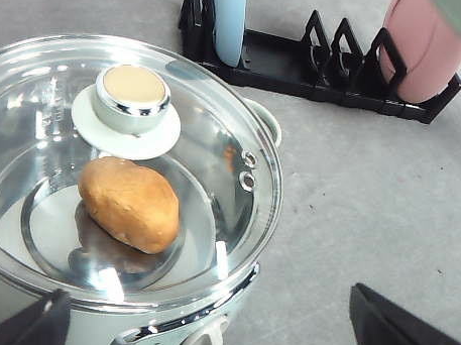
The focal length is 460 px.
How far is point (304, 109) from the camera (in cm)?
66.1
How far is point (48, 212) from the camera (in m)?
0.387
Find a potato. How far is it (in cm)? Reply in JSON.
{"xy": [133, 203], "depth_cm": 34.4}
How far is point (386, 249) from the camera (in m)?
0.537
